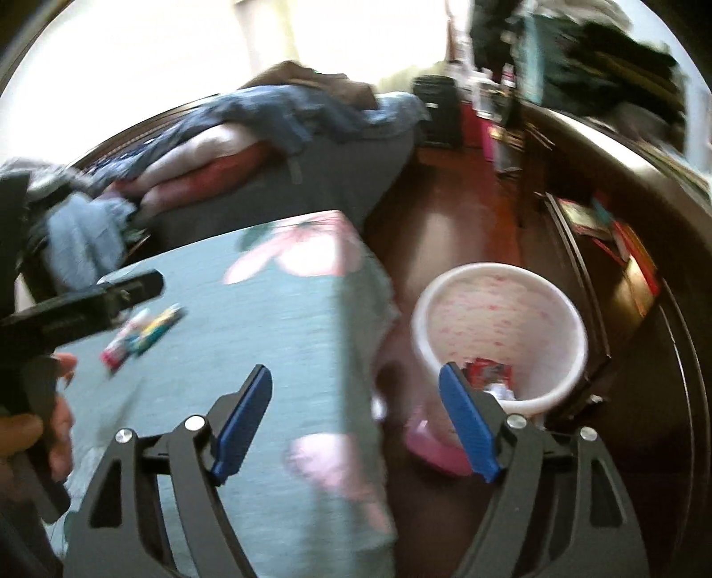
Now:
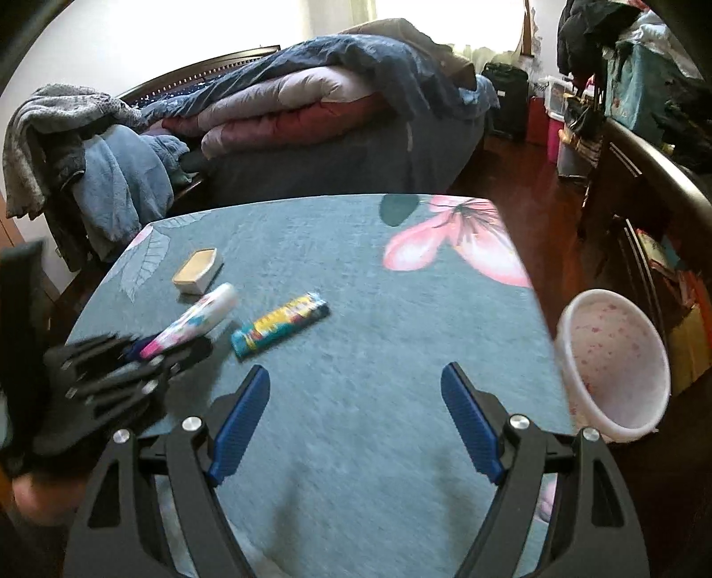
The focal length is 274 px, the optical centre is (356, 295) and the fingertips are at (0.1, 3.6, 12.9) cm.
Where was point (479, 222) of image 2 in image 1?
[311, 232]
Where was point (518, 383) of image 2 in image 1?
[290, 351]
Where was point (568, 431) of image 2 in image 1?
[330, 390]
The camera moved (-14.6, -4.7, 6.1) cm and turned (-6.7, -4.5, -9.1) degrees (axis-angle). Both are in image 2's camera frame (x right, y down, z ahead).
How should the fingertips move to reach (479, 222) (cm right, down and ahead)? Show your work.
Match in image 1: (311, 232)
Lens distortion: too large to triangulate
Depth by eye ≈ 27.1 cm
Right of the camera ≈ 13.4 cm
Down from the camera ≈ -7.9 cm
From the fingertips = (right, down, depth) − fingertips = (13.4, -7.9, 27.1) − (0.1, 3.6, 12.9) = (13.3, -11.5, 14.2) cm
Between the fingers? no
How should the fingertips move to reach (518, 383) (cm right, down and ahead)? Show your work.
Match in image 1: (290, 351)
Lens distortion: too large to triangulate
Depth by eye ≈ 15.2 cm
Right of the camera ≈ 10.7 cm
Down from the camera ≈ 5.9 cm
From the fingertips = (right, down, depth) − fingertips = (10.7, 5.9, 15.2) − (0.1, 3.6, 12.9) = (10.6, 2.3, 2.3) cm
Between the fingers? no
